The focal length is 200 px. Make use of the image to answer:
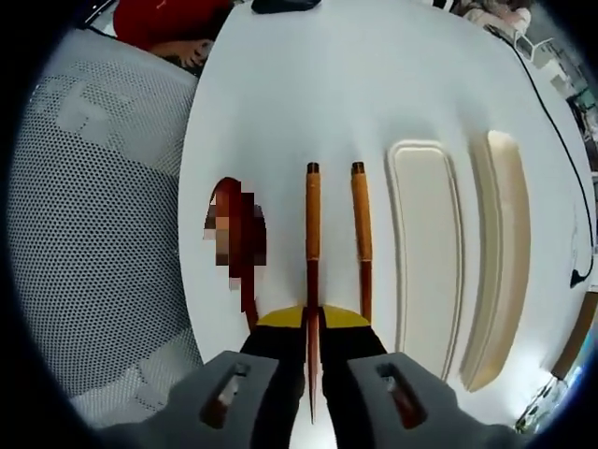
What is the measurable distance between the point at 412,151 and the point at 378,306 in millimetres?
111

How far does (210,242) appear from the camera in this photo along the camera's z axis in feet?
0.434

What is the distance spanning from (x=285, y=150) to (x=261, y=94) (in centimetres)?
6.2

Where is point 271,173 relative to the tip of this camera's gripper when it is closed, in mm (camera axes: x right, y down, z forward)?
(-37, -86, 4)

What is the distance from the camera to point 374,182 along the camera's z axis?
125 mm

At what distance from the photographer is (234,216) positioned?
116 millimetres

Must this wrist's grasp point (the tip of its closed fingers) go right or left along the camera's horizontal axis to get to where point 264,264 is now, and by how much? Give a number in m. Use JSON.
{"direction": "left", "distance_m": 0.041}

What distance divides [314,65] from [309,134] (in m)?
0.076

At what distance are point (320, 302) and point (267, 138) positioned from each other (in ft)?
0.394

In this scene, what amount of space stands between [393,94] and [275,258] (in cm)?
15.7

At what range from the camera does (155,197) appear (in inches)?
5.32

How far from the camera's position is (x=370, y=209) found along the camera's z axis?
0.406 feet

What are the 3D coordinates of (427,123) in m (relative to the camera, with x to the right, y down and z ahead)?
(0.094, -0.076, 0.125)

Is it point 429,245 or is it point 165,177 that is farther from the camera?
point 165,177

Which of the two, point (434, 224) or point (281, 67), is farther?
point (281, 67)

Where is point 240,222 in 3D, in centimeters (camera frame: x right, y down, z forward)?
(-4.2, 0.2, 11.7)

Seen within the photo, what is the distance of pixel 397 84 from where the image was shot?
0.129 m

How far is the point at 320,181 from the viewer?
128mm

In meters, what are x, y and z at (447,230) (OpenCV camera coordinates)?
(0.099, 0.008, 0.117)

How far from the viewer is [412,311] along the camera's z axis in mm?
115

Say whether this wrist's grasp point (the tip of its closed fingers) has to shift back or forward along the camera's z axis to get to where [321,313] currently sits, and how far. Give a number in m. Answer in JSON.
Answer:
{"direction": "back", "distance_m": 0.030}

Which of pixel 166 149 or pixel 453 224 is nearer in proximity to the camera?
pixel 453 224

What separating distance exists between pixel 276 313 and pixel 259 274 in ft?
0.125

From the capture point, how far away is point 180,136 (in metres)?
0.153

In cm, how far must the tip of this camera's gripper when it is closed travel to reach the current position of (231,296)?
6.8
